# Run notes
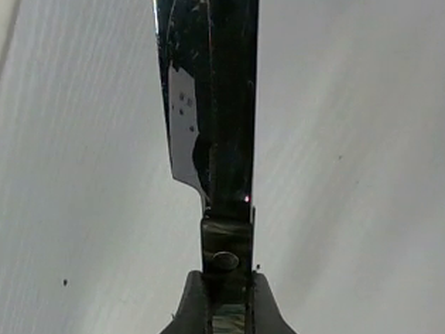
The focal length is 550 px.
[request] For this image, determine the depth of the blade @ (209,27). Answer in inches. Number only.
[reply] 4.1
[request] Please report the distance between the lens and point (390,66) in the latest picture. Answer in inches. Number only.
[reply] 8.7
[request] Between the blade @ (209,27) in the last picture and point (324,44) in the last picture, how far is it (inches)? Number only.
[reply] 4.7
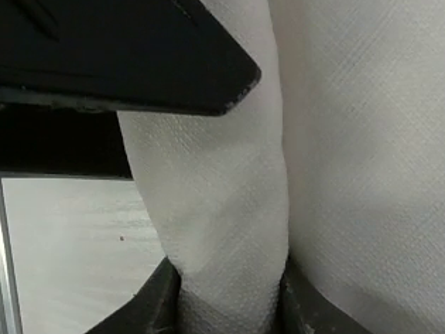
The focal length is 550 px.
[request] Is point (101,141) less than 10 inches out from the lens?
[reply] yes
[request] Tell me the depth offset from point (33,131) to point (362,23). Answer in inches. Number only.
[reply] -1.0
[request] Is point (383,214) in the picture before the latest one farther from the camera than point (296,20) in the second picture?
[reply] yes
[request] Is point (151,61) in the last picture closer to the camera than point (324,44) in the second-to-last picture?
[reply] yes
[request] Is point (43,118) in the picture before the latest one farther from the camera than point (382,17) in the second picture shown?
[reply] yes
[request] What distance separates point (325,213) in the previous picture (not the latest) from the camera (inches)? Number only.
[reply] 9.8
